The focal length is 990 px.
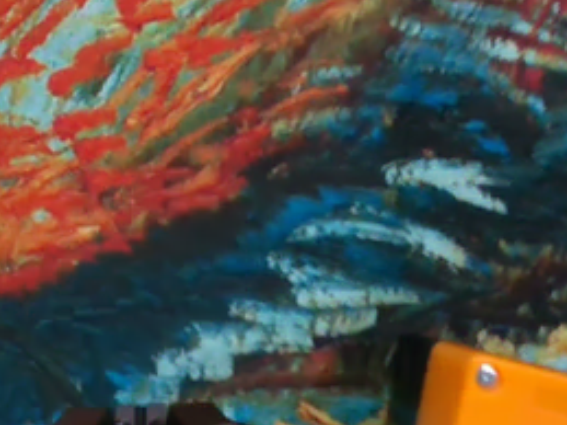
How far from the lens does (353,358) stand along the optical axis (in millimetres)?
367

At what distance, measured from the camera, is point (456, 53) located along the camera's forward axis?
384mm

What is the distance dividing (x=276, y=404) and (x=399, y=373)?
4.6 centimetres

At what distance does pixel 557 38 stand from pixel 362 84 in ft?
0.252

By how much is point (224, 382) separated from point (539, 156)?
0.474 feet

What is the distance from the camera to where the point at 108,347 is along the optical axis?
1.156ft

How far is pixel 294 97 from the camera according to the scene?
0.372 metres

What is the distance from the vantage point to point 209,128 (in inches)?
14.40

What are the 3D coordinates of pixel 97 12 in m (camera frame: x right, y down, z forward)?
(-0.069, -0.075, 0.362)

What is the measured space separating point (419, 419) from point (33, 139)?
0.166 m

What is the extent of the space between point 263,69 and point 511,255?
11.4 cm

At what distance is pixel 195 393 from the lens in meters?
0.356

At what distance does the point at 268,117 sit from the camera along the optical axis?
370mm

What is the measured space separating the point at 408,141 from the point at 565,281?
7.6 centimetres

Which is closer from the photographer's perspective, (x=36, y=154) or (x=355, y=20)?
(x=36, y=154)

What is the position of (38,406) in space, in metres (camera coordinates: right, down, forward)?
(-0.087, 0.069, 0.347)

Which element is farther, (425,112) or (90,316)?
(425,112)

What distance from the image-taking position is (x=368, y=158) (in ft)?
1.230

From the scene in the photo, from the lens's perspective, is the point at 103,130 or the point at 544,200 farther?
the point at 544,200

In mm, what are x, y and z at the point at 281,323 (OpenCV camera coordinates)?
(-1, 40, 364)

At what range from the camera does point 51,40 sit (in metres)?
0.358
